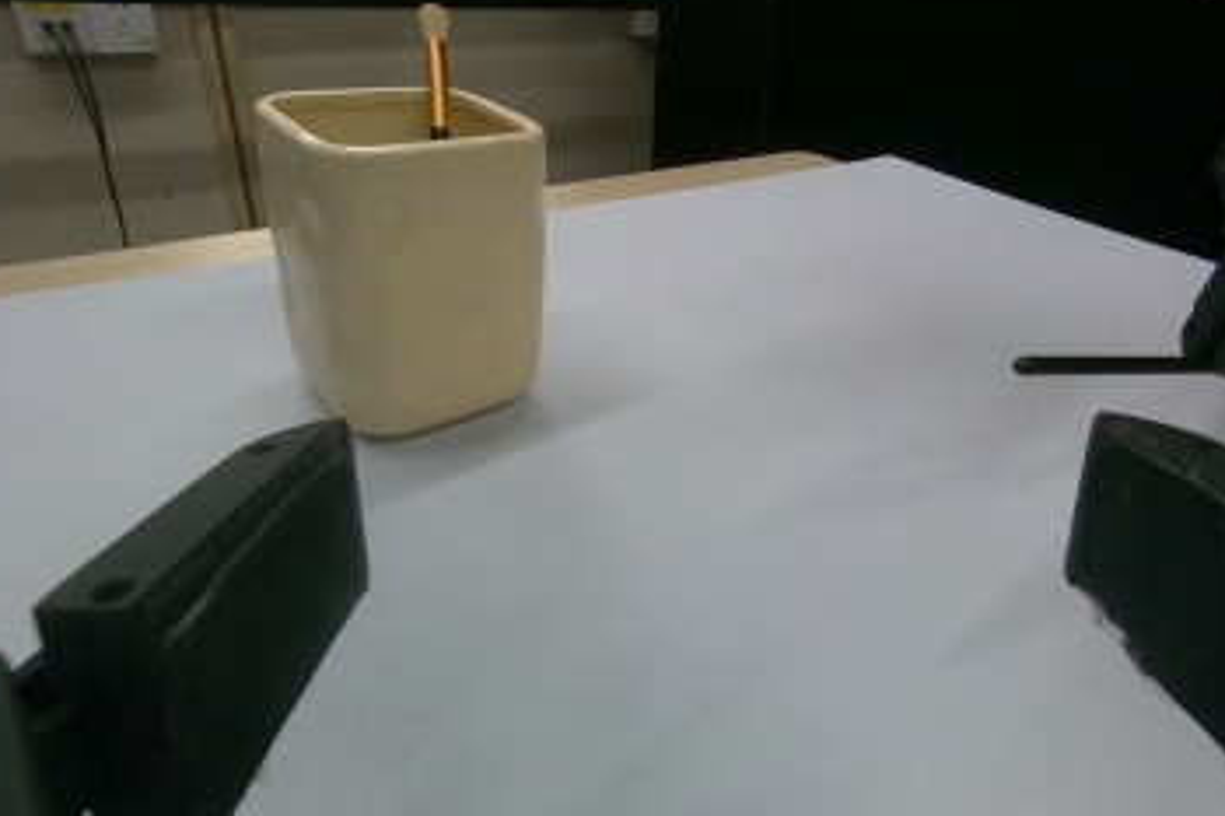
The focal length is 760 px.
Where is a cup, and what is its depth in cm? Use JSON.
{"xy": [407, 211], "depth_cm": 23.7}
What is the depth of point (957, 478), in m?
0.300
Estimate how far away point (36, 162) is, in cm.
114.0
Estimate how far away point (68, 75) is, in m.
1.119
